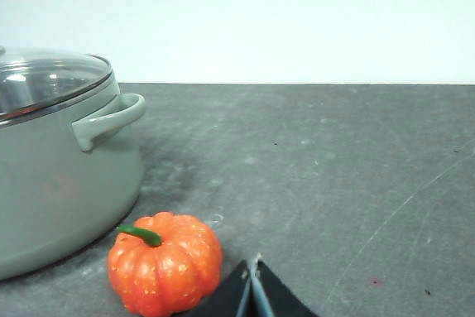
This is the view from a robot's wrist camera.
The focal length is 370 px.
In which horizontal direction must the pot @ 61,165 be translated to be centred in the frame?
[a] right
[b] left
a
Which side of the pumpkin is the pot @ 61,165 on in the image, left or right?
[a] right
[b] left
b
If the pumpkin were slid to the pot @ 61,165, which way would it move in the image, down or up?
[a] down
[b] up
b
